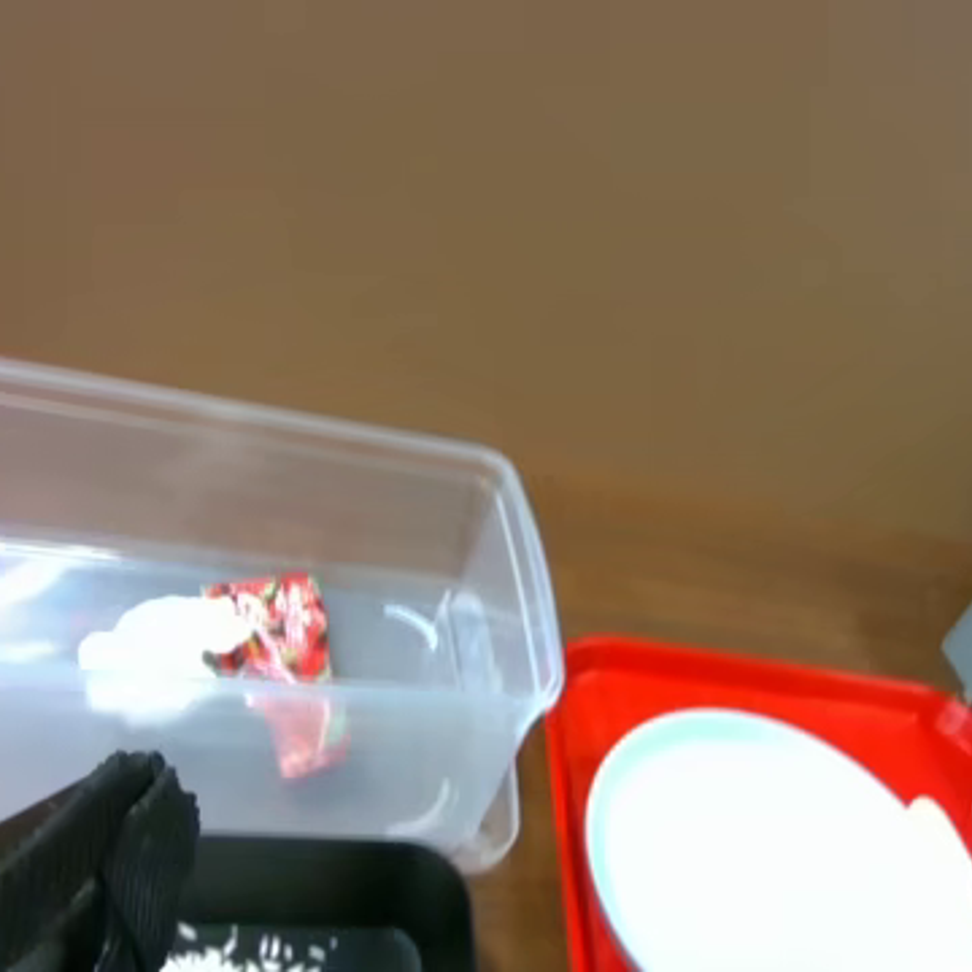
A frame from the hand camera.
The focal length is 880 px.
[request] Straight-line distance, gripper fingertips to the black tray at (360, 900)? Report lengths in inches.
[reply] 10.8 inches
